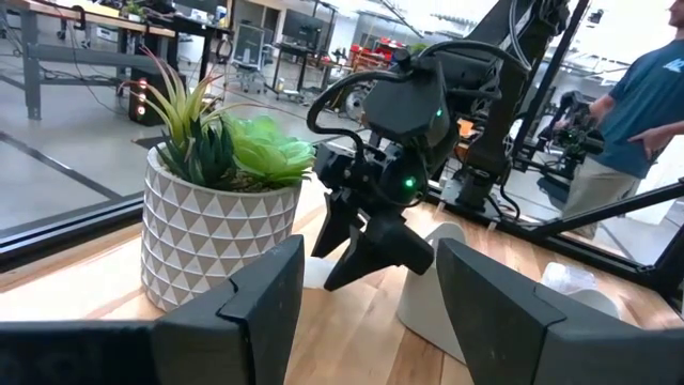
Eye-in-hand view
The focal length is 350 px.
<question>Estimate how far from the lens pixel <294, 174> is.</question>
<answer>It's about 28.8 centimetres away.</answer>
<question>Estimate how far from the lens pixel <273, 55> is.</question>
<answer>It's about 450.9 centimetres away.</answer>
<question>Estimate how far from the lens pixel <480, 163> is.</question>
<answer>It's about 67.7 centimetres away.</answer>
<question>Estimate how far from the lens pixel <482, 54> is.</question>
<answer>It's about 36.3 centimetres away.</answer>
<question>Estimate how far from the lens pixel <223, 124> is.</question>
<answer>It's about 26.9 centimetres away.</answer>
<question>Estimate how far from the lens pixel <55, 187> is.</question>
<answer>It's about 195.1 centimetres away.</answer>
